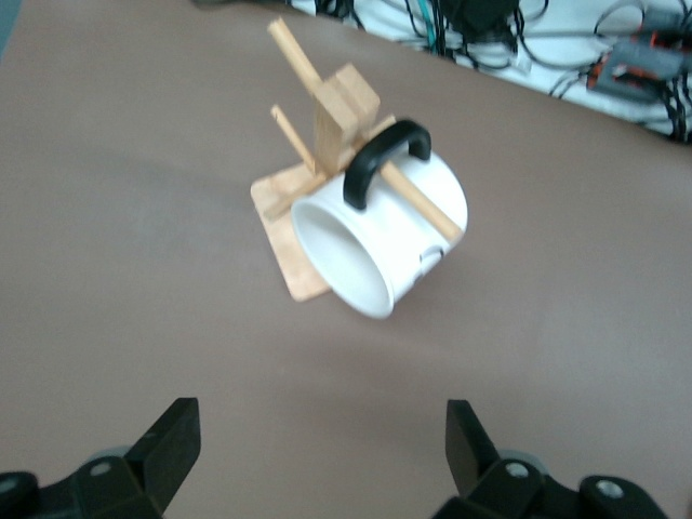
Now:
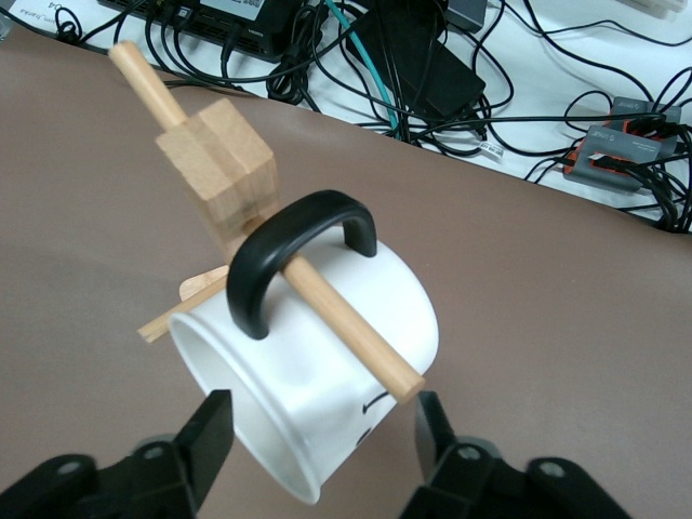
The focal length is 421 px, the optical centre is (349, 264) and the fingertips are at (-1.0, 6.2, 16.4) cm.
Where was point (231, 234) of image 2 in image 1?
[345, 148]
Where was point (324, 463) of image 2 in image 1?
[397, 287]
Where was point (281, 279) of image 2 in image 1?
[377, 175]
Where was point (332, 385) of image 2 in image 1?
[406, 238]
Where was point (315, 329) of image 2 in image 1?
[394, 206]
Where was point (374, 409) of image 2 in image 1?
[426, 261]
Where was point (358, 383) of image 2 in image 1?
[422, 238]
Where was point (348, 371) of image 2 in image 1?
[417, 230]
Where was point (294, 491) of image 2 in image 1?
[372, 311]
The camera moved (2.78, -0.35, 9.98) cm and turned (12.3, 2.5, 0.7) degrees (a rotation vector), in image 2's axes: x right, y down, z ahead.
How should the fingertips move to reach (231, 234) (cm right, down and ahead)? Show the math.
Match in image 1: (345, 148)
Lens distortion: small
Without the rotation = (345, 148) rotated by (-12.3, -2.5, -0.7) degrees = (326, 241)
Shift in x = 326 - 231 = 95 px
Pixels from centre = 326 - 349 = -23 px
Depth = (focal length · move right - pixels from centre · move ahead) / shift = (421 · 2.78 - (-23) · 9.98) / 95 = (1170.38 - (-229.54)) / 95 = 1399.92 / 95 = 14.7 cm
Right of the camera = (x - centre x) · depth / focal length = (231 - 349) · 14.7 / 421 = -4.1 cm
Down from the camera = (y - centre y) · depth / focal length = (234 - 264) · 14.7 / 421 = -1.0 cm
From the fingertips = (right, down, depth) - fingertips = (-4.1, -1.0, 14.7) - (-1.0, 6.2, 16.4) = (-3.1, -7.2, -1.7) cm
Is that point where the fingertips would close? no
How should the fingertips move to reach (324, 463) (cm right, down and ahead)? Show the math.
Match in image 1: (397, 287)
Lens distortion: small
Without the rotation = (397, 287) rotated by (-12.3, -2.5, -0.7) degrees = (381, 379)
Shift in y = 379 - 463 = -84 px
Pixels from centre = 379 - 264 = 115 px
Depth = (focal length · move down - pixels from centre · move ahead) / shift = (421 · (-0.35) - 115 · 9.98) / (-84) = (-147.35 - 1147.7) / (-84) = -1295.05 / (-84) = 15.4 cm
Right of the camera = (x - centre x) · depth / focal length = (324 - 349) · 15.4 / 421 = -0.9 cm
Down from the camera = (y - centre y) · depth / focal length = (463 - 264) · 15.4 / 421 = 7.3 cm
From the fingertips = (right, down, depth) - fingertips = (-0.9, 7.3, 15.4) - (-1.0, 6.2, 16.4) = (0.1, 1.1, -1.0) cm
Is that point where the fingertips would close? maybe
